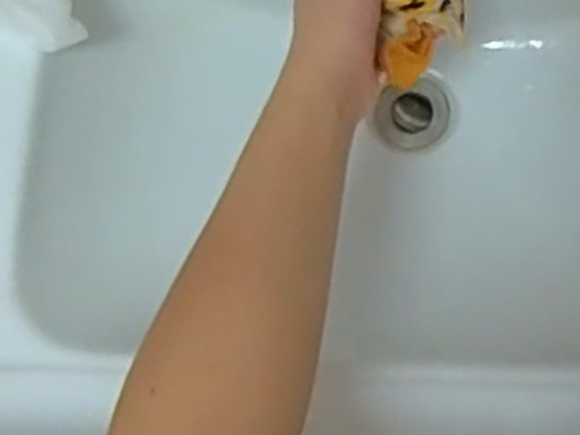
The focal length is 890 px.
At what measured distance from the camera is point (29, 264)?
627 millimetres

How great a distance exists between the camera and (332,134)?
18.14 inches

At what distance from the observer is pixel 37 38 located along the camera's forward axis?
60.1 cm

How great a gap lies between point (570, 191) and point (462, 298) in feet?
0.41

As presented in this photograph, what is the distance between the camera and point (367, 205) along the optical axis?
0.72 meters

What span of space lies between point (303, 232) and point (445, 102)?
336 mm

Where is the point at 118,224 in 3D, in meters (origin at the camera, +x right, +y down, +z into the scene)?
(-0.122, 0.002, 0.689)

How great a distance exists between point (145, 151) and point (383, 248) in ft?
0.66

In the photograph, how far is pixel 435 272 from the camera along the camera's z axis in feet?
2.37

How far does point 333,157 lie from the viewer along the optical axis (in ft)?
1.50

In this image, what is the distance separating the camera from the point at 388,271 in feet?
2.36

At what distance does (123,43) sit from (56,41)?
99mm

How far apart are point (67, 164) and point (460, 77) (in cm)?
31.0

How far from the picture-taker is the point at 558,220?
28.01 inches

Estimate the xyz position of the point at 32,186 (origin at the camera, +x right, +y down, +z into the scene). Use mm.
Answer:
(-168, -24, 632)

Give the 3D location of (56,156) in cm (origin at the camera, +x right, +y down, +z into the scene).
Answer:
(-15.8, -4.5, 65.1)

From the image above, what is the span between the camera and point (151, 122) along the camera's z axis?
2.343 ft

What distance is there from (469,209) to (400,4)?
0.27m
